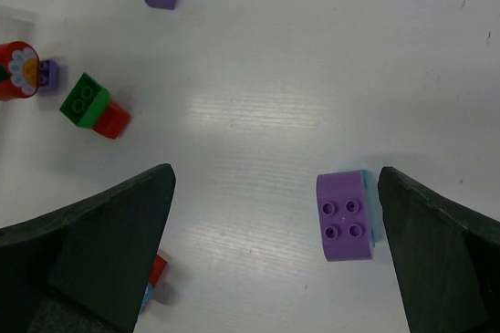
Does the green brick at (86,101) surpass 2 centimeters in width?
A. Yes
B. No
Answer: A
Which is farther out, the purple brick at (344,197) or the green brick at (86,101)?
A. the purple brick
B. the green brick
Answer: B
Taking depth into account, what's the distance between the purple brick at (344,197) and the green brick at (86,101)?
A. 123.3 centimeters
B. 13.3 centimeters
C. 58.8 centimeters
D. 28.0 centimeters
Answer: D
